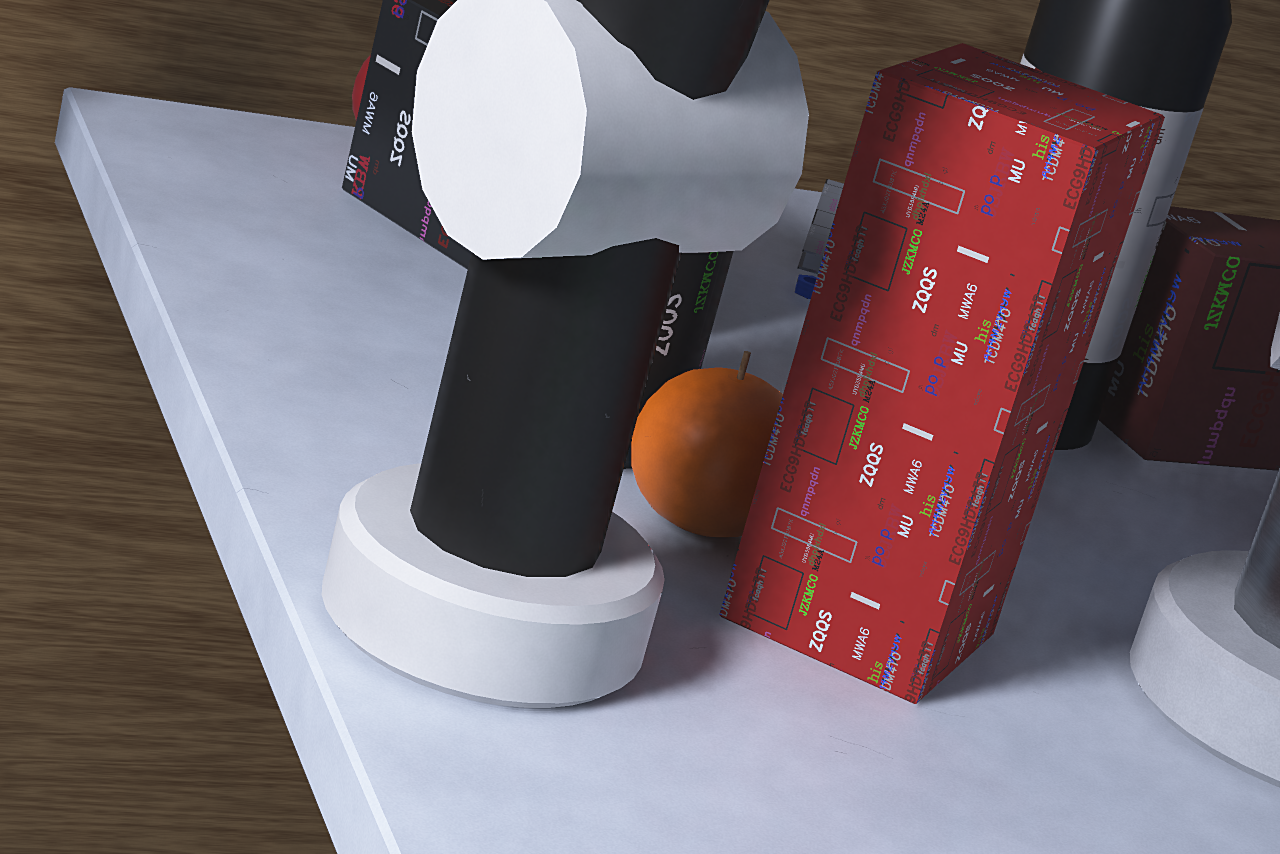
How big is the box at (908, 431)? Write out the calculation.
Physical span ≈ 20.5 cm
Edges: (831, 666), (1029, 67)
Span in the image = √((1029 − 831)² + (666 − 67)²) = 631 px
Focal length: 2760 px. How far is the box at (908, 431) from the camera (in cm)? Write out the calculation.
Distance from the camera = focal length × physical span / span in the image = 2760 × 20.5 / 631 = 89.7 cm
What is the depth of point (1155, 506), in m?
1.12
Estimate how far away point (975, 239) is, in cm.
84.7
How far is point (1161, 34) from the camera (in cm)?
108.0
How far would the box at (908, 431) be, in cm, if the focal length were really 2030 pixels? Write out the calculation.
Distance from the camera = focal length × physical span / span in the image = 2030 × 20.5 / 631 = 66.0 cm
